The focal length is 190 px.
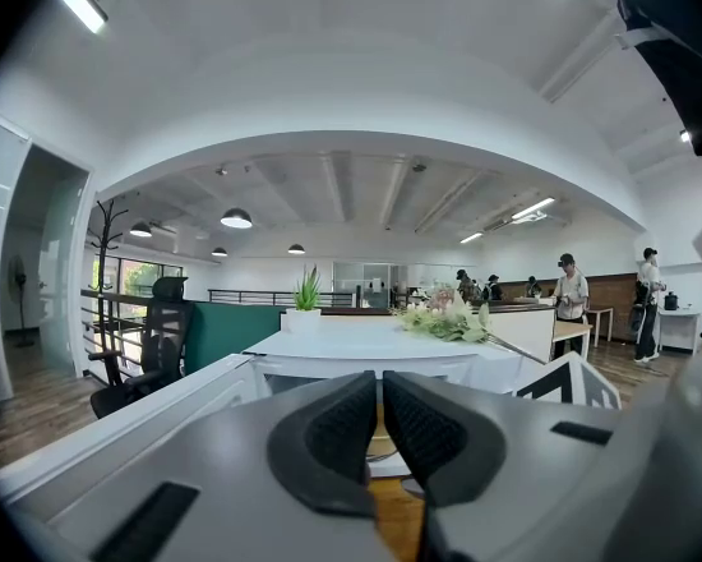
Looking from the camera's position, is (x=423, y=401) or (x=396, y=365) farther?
(x=396, y=365)

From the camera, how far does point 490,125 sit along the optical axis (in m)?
1.031

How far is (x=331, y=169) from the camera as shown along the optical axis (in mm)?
3247

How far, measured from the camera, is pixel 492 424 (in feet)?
0.147

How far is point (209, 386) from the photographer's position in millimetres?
164

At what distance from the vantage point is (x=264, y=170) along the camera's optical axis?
10.247 ft

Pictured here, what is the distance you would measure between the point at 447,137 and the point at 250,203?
4.650 meters

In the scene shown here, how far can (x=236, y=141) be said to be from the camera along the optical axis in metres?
1.112

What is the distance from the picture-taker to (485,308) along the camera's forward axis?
27.0 cm

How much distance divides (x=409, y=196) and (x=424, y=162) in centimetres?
170.8

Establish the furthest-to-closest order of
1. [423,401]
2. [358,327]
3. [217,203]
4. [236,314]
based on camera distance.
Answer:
[217,203] → [236,314] → [358,327] → [423,401]

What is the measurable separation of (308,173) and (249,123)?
2452mm

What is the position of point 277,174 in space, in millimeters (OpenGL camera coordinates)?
(-1436, 2016, -3358)

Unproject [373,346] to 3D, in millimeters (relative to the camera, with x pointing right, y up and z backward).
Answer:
(34, -105, -296)

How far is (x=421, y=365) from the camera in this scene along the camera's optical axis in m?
0.246

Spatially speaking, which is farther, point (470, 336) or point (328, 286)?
point (328, 286)

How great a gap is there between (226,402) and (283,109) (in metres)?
1.687

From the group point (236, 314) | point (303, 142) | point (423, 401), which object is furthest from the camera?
point (303, 142)

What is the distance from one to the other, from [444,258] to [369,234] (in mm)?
2252

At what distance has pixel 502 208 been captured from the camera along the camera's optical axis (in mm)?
3546

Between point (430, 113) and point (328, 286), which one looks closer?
point (430, 113)

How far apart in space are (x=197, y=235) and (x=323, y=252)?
359.4 centimetres

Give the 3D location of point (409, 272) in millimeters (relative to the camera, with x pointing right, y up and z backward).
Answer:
(1597, 231, -5159)
